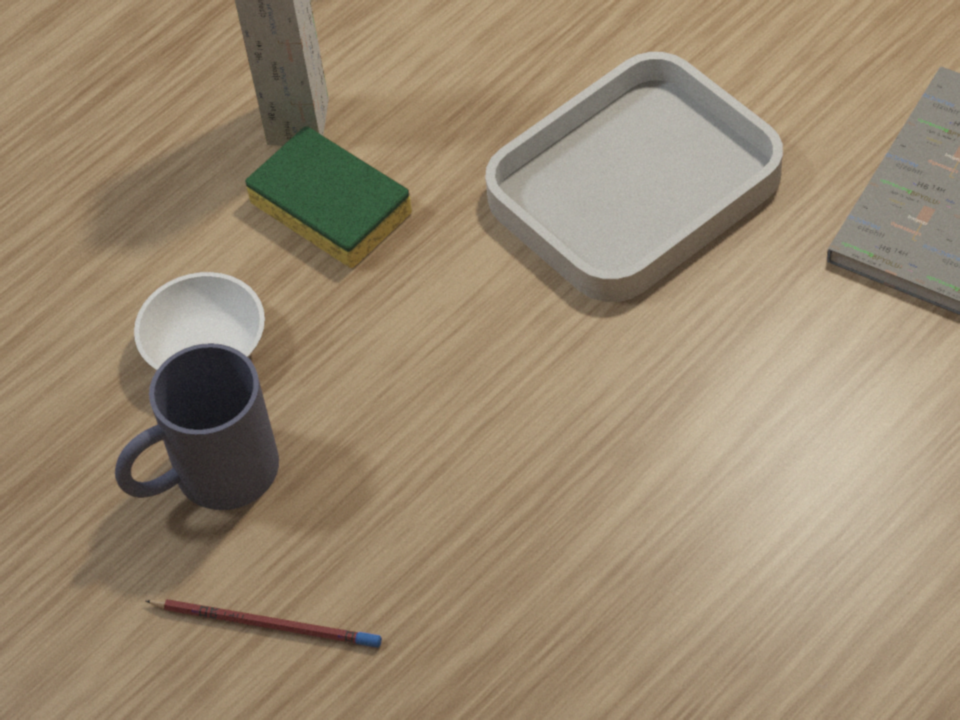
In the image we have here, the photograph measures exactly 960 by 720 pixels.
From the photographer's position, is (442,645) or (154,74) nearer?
(442,645)

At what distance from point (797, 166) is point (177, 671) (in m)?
0.542

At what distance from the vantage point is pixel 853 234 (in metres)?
1.476

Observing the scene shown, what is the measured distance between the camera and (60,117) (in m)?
1.604

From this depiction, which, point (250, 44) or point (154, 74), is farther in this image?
point (154, 74)

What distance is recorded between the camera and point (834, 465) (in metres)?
1.393

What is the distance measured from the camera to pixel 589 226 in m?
1.510

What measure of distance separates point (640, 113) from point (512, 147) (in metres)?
0.101

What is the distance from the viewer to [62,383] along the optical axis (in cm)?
147.0

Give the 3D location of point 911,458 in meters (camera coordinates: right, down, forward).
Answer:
(0.267, 0.061, 1.392)

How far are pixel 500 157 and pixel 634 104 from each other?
113 mm

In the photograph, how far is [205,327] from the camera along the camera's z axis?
148.3cm

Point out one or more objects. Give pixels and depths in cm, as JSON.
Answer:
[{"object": "tray", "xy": [634, 175], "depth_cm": 153.3}, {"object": "pencil", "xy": [269, 622], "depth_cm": 134.9}]

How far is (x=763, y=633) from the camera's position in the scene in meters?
1.330

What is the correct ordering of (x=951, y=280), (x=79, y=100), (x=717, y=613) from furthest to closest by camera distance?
(x=79, y=100) → (x=951, y=280) → (x=717, y=613)

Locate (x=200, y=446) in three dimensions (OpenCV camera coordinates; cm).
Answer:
(-16.7, 5.2, 134.5)

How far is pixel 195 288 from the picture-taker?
4.871 ft

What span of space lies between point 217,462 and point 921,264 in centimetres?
47.2
